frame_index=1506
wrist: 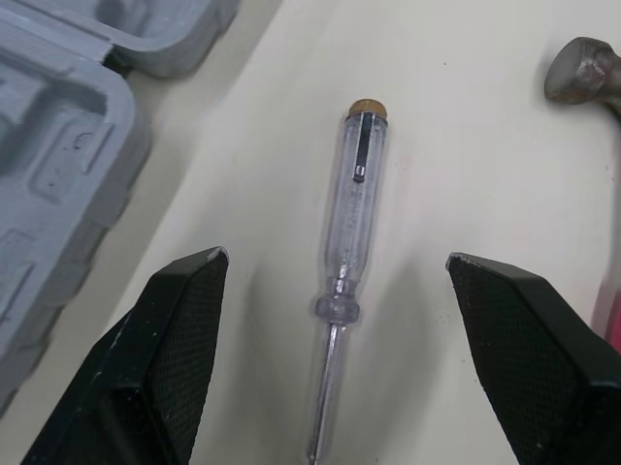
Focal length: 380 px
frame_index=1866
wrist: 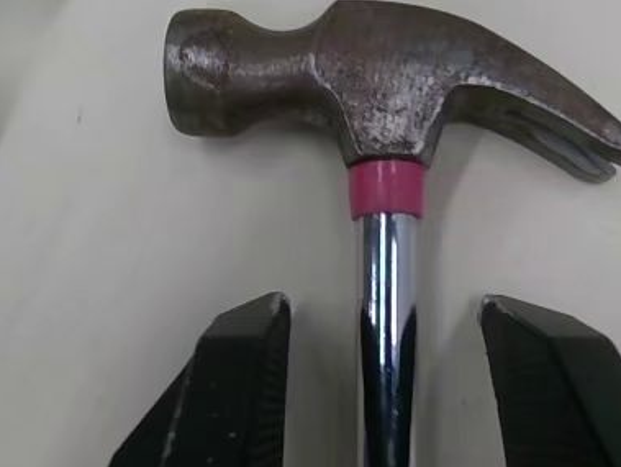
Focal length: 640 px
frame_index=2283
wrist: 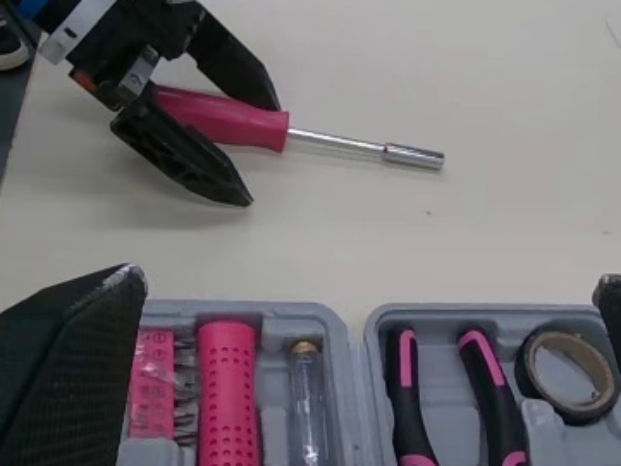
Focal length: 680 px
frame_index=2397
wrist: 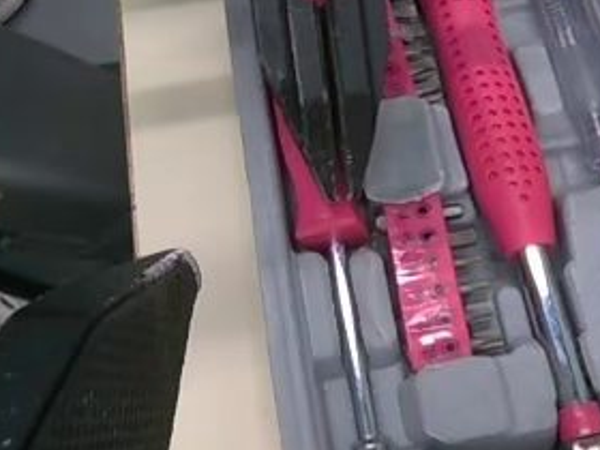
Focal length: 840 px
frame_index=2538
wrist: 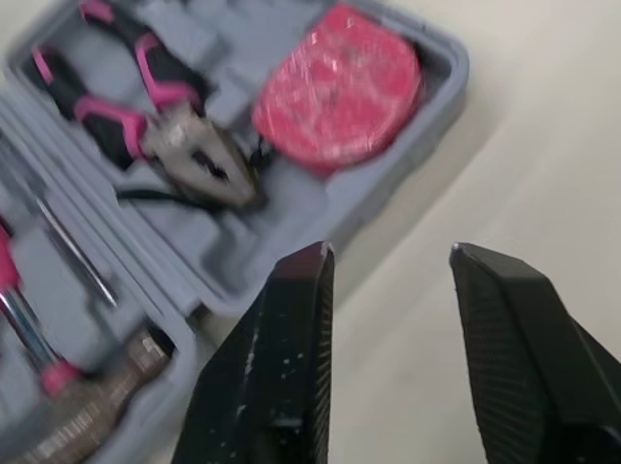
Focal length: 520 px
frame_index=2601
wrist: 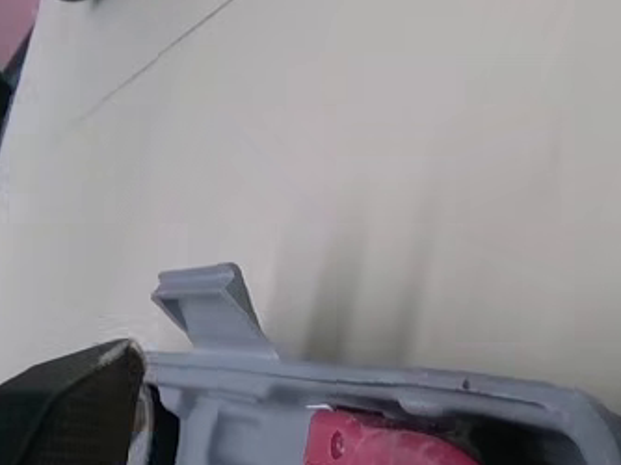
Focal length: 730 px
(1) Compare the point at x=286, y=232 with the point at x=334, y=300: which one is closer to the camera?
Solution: the point at x=334, y=300
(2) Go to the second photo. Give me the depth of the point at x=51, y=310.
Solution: 110 millimeters
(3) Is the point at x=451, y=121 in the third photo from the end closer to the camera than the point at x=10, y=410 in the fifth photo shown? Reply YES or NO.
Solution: NO
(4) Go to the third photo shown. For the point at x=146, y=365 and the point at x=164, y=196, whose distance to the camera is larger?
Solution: the point at x=164, y=196
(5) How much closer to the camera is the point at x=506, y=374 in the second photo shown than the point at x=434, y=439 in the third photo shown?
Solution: 181 millimeters
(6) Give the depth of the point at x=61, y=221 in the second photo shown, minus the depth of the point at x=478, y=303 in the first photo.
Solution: 26 millimeters
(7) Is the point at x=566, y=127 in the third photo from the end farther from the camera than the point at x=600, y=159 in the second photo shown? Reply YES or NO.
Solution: YES
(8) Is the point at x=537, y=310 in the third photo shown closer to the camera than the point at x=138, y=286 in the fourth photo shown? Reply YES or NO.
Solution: NO
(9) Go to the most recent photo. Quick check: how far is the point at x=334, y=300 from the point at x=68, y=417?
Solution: 105 millimeters
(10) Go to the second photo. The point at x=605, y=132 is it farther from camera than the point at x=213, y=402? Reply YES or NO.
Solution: YES
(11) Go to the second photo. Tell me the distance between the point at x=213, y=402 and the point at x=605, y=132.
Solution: 71 millimeters
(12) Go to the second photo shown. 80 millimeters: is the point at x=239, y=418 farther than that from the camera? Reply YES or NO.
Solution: NO
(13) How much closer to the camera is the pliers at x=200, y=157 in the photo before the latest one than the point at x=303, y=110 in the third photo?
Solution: 205 millimeters
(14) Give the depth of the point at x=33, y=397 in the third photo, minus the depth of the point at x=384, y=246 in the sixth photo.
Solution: -99 millimeters
